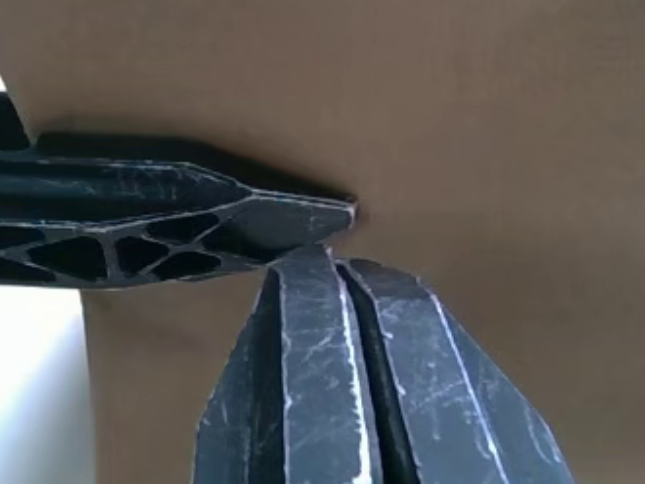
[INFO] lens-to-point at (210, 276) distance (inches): 4.8
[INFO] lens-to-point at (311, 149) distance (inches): 4.3
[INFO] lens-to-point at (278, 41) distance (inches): 4.0
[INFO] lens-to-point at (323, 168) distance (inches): 4.4
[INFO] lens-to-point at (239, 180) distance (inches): 4.4
